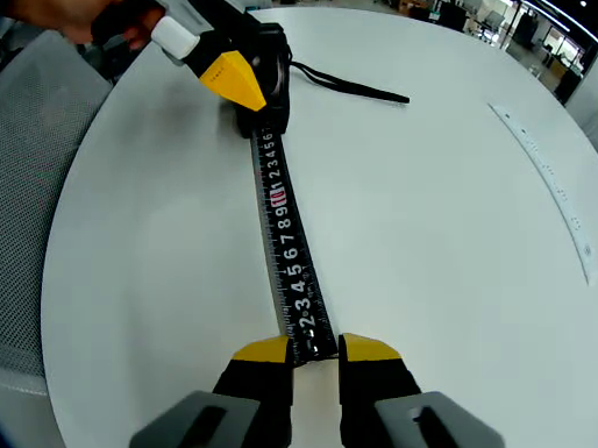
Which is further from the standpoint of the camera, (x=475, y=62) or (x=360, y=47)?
(x=475, y=62)

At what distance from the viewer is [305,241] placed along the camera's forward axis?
0.14 metres

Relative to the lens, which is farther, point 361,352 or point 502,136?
point 502,136

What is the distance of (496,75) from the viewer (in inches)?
12.81

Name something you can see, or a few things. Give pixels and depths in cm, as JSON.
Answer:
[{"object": "black tape measure case", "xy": [264, 55], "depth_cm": 14.6}, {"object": "black blade", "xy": [289, 244], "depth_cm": 14.1}]

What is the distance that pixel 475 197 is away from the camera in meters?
0.17

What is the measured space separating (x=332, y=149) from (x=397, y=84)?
154mm

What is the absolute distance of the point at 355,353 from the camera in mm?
87

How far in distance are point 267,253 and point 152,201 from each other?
0.10 meters

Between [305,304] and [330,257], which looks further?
[330,257]

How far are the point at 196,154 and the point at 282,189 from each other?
3.51 inches

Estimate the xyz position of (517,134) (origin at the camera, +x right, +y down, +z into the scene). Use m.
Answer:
(0.304, -0.127, 0.225)

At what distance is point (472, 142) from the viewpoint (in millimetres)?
206

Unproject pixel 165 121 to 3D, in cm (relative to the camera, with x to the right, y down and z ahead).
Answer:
(-14.0, -10.5, 21.3)

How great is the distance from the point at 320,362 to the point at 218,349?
0.192 feet

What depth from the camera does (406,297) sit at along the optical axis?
5.40 inches

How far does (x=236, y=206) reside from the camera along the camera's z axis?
166 mm

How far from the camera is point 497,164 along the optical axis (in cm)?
19.3
